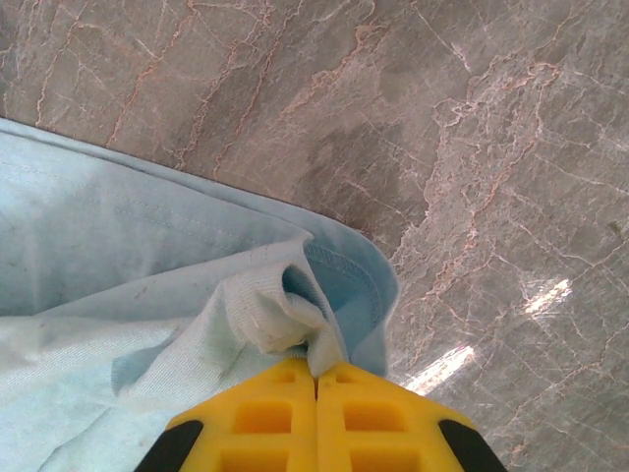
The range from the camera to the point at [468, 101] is 0.147 metres.
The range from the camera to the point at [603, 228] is 0.151 metres.
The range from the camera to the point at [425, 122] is 0.151 metres.
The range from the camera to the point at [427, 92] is 0.149 metres.
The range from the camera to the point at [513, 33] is 0.141 metres.
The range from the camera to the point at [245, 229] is 0.166 metres.
